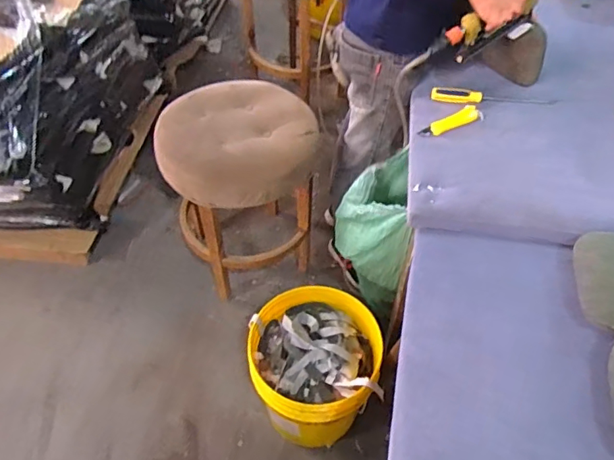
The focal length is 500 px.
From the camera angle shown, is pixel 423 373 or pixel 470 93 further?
pixel 470 93

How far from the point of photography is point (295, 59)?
2.48 m

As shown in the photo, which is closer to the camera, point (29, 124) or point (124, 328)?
point (29, 124)

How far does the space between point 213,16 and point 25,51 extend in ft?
4.43

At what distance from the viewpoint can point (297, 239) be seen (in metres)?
1.64

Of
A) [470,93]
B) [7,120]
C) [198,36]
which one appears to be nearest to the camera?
[470,93]

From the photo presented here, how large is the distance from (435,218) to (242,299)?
995 mm

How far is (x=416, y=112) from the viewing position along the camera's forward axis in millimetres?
1182

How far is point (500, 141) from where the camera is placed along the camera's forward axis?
3.497 ft

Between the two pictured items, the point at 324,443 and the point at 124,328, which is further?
the point at 124,328

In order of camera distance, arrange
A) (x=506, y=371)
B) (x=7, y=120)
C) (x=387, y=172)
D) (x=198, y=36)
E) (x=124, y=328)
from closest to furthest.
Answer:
(x=506, y=371)
(x=387, y=172)
(x=7, y=120)
(x=124, y=328)
(x=198, y=36)

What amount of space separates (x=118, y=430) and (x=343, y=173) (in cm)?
100.7

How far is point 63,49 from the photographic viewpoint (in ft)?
5.40

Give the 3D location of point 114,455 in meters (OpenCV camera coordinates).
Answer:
(-0.548, 0.645, 1.454)

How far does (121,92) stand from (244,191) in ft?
2.92

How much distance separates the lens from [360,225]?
1.26 m

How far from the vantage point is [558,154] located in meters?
1.03

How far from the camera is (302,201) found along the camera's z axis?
60.72 inches

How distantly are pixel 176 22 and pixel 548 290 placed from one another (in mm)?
2076

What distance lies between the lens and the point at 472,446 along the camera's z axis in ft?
2.28

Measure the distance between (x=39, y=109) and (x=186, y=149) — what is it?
1.848ft

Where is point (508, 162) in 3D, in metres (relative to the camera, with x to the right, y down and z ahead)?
(0.422, -0.142, 1.029)

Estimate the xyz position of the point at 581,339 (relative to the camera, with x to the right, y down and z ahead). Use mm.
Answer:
(455, 181, 808)
